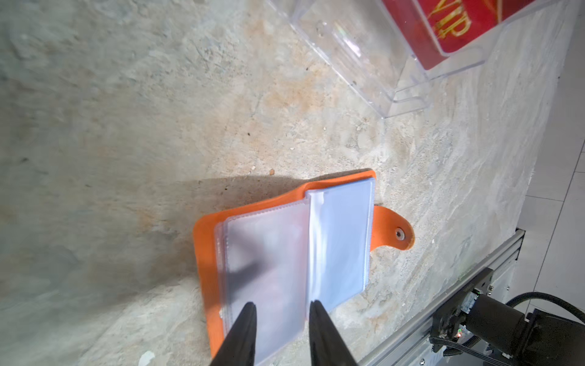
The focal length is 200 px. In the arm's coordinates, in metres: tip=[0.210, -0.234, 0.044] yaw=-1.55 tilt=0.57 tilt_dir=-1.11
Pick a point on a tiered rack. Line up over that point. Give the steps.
Tiered rack: at (348, 47)
Where the gripper would land: (256, 280)
Offset right in the picture ≈ 0.074 m
Offset up in the picture ≈ 0.127 m
Picture right, in the arm's axes = (cos(yaw), sin(yaw)) = (cos(-1.55), sin(-1.55)) = (0.021, -1.000)
Picture up, in the arm's axes = (-sin(yaw), cos(yaw)) = (1.000, 0.021)
Move = offset right × picture right + offset up × picture up = 0.074 × (0.021, -1.000) + 0.127 × (1.000, 0.021) = (0.129, -0.071) m
New position = tip + move = (0.210, -0.234) + (0.129, -0.071) = (0.339, -0.305) m
Distance to move = √(0.129² + (-0.071)²) = 0.147 m
Lined up before moving (within 0.02 m)? 0.147 ≥ 0.02, so no
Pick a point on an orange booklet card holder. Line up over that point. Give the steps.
Orange booklet card holder: at (206, 253)
Where the gripper would land: (256, 280)
Offset right in the picture ≈ -0.024 m
Offset up in the picture ≈ 0.019 m
Picture right, in the arm's axes = (cos(yaw), sin(yaw)) = (cos(-1.55), sin(-1.55)) = (0.021, -1.000)
Picture up, in the arm's axes = (-sin(yaw), cos(yaw)) = (1.000, 0.021)
Move = offset right × picture right + offset up × picture up = -0.024 × (0.021, -1.000) + 0.019 × (1.000, 0.021) = (0.018, 0.024) m
New position = tip + move = (0.210, -0.234) + (0.018, 0.024) = (0.228, -0.210) m
Distance to move = √(0.018² + 0.024²) = 0.030 m
Lined up before moving (within 0.02 m)? 0.030 ≥ 0.02, so no
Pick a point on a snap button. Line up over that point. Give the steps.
Snap button: at (399, 233)
Where the gripper would land: (256, 280)
Offset right in the picture ≈ 0.123 m
Offset up in the picture ≈ 0.003 m
Picture right, in the arm's axes = (cos(yaw), sin(yaw)) = (cos(-1.55), sin(-1.55)) = (0.021, -1.000)
Picture up, in the arm's axes = (-sin(yaw), cos(yaw)) = (1.000, 0.021)
Move = offset right × picture right + offset up × picture up = 0.123 × (0.021, -1.000) + 0.003 × (1.000, 0.021) = (0.006, -0.123) m
New position = tip + move = (0.210, -0.234) + (0.006, -0.123) = (0.216, -0.357) m
Distance to move = √(0.006² + (-0.123)²) = 0.123 m
Lined up before moving (within 0.02 m)? 0.123 ≥ 0.02, so no
